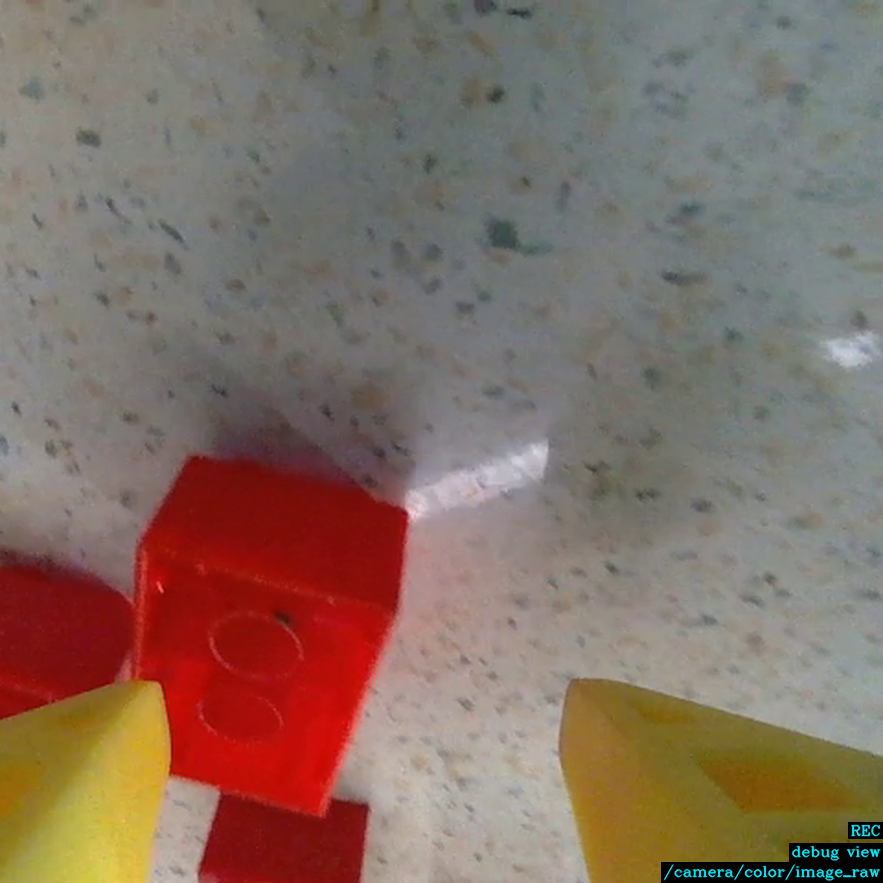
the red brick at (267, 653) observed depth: 92 mm
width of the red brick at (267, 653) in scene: 31 mm
